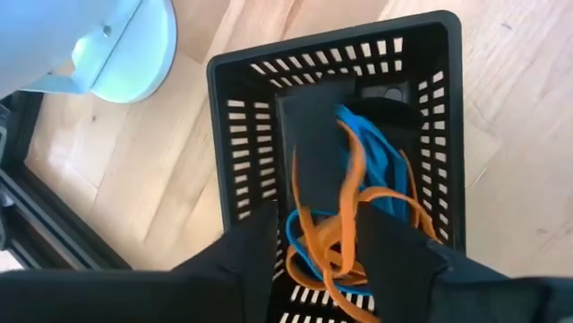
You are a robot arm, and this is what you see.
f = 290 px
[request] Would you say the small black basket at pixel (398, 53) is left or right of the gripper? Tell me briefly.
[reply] From what I can see, right.
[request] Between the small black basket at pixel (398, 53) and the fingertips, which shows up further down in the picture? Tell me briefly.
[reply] In the picture, the fingertips appear further down.
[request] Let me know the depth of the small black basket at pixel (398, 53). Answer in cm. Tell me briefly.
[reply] The camera is 13.4 centimeters from the small black basket at pixel (398, 53).
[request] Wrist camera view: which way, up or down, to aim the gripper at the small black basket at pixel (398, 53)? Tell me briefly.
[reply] Up, in the camera frame.
